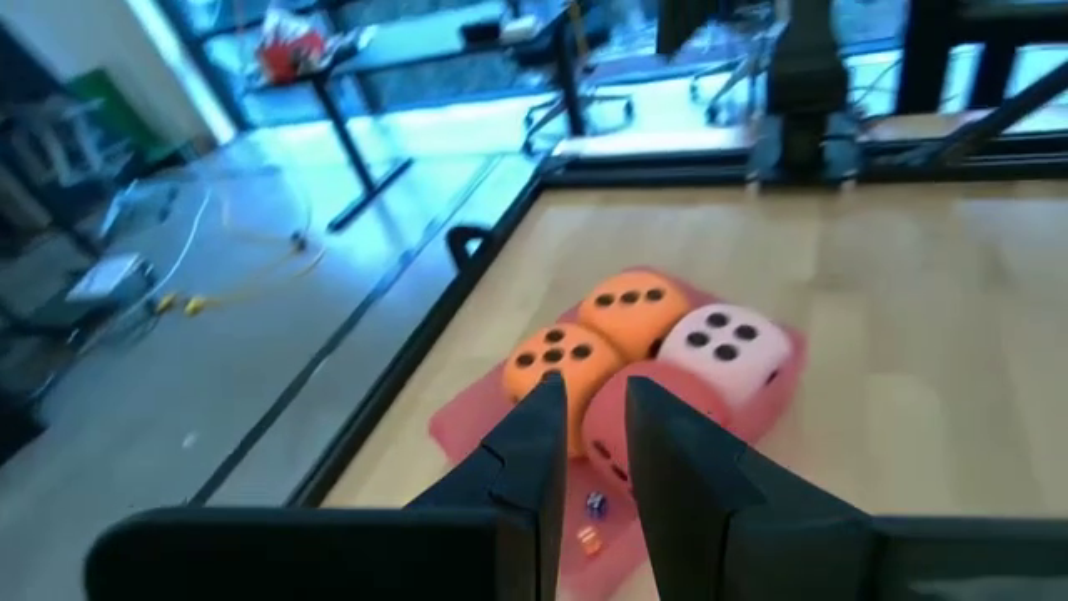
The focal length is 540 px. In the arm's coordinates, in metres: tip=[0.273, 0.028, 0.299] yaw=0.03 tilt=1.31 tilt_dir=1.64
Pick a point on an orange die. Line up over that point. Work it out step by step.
Orange die: pixel (591, 353)
Going straight down, the gripper lands: below the image
Gap right in the image ~ -0.001 m
Gap up in the image ~ 0.252 m
Image right, in the arm's axes = (cos(yaw), sin(yaw)) = (cos(0.03), sin(0.03)) = (1.000, 0.030)
Image up, in the arm's axes = (-sin(yaw), cos(yaw)) = (-0.030, 1.000)
Move = gap right * image right + gap up * image up = -0.001 * (1.000, 0.030) + 0.252 * (-0.030, 1.000) = (-0.009, 0.252) m
New position = tip + move = (0.273, 0.028) + (-0.009, 0.252) = (0.264, 0.280) m
Length of the move = sqrt((-0.009)**2 + 0.252**2) = 0.252 m
Already lined up (within 0.02 m)? 0.252 >= 0.02, so no
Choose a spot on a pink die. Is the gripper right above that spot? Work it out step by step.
Pink die: pixel (725, 343)
Going straight down, the gripper lands: below the image
Gap right in the image ~ 0.098 m
Gap up in the image ~ 0.233 m
Image right, in the arm's axes = (cos(yaw), sin(yaw)) = (cos(0.03), sin(0.03)) = (1.000, 0.030)
Image up, in the arm's axes = (-sin(yaw), cos(yaw)) = (-0.030, 1.000)
Move = gap right * image right + gap up * image up = 0.098 * (1.000, 0.030) + 0.233 * (-0.030, 1.000) = (0.091, 0.236) m
New position = tip + move = (0.273, 0.028) + (0.091, 0.236) = (0.364, 0.264) m
Length of the move = sqrt(0.091**2 + 0.236**2) = 0.253 m
Lined up (within 0.02 m)? 0.253 >= 0.02, so no
